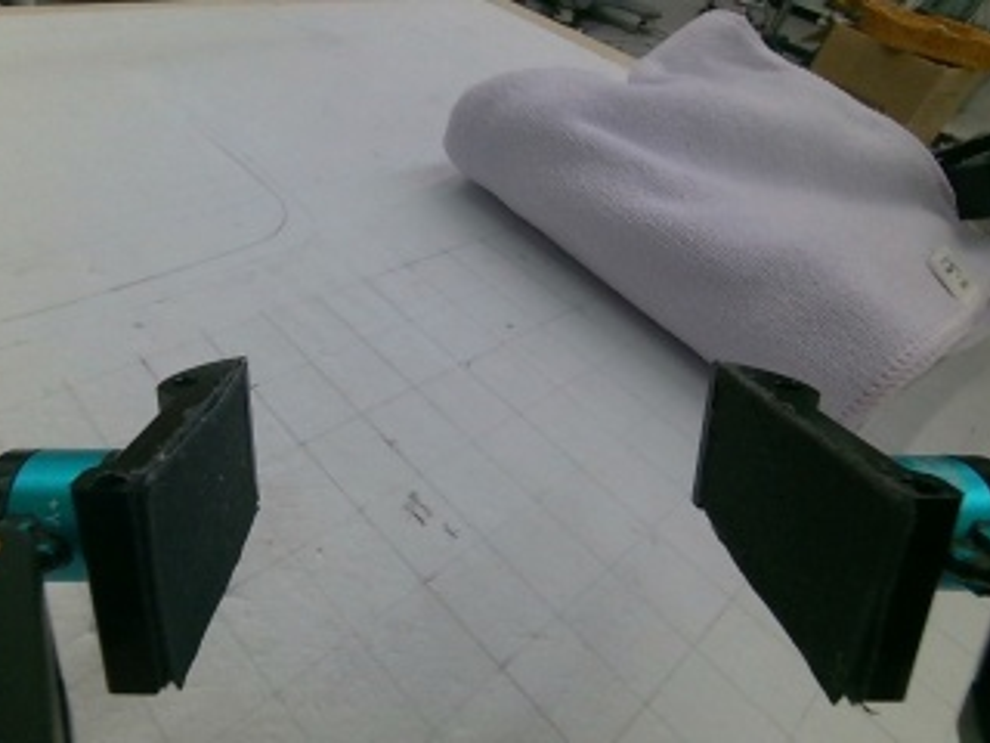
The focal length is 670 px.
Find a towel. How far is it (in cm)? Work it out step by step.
Pixel: (747, 199)
Edges: (577, 68), (946, 354)
Apparent span = sqrt((946 - 577)^2 + (354 - 68)^2) = 467 px
Actual span: about 16.4 cm
Depth = focal length * actual span / apparent span = 670 * 16.4 / 467 = 23.5 cm
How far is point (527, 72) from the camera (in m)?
0.27
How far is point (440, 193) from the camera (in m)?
0.28
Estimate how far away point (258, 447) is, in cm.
16.8
